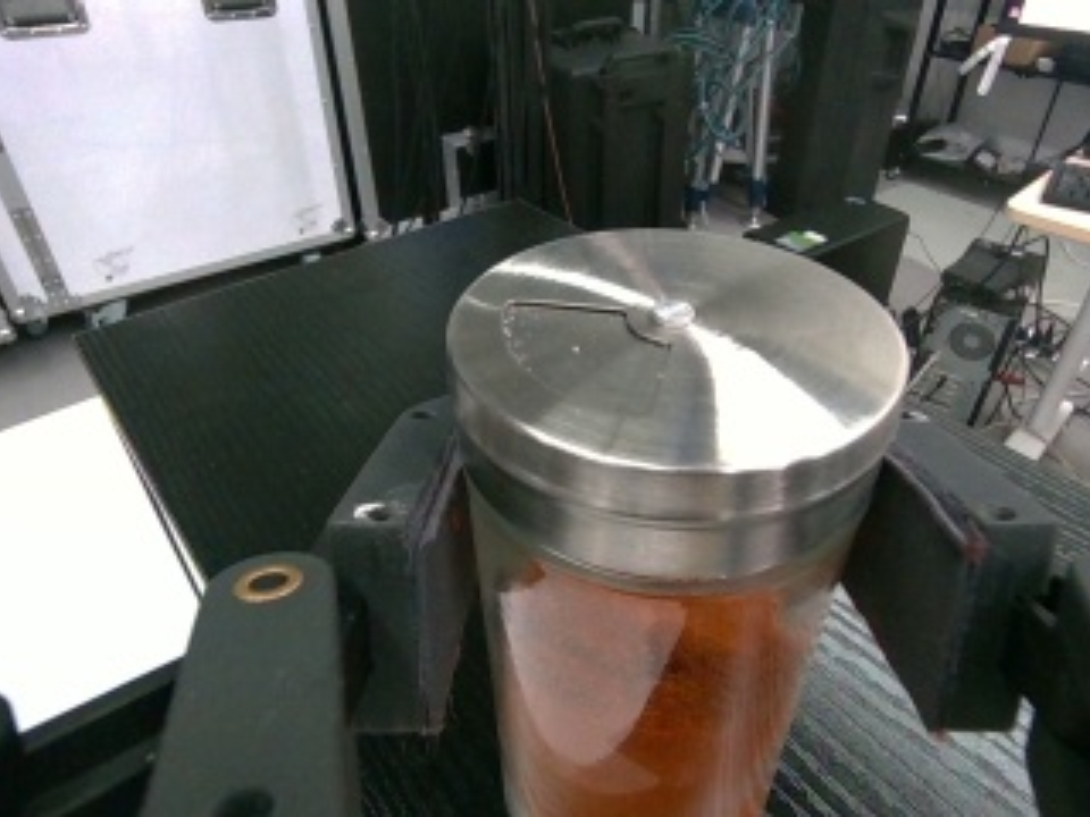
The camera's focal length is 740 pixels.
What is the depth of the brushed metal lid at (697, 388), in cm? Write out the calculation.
True span: about 4.5 cm
Edges: (448, 327), (891, 437)
Apparent span = sqrt((891 - 448)^2 + (437 - 327)^2) = 456 px
Distance from the camera = focal length * true span / apparent span = 740 * 4.5 / 456 = 7.3 cm
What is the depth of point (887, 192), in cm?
269.3
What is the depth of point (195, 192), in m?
1.828
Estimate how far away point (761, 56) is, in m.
2.259
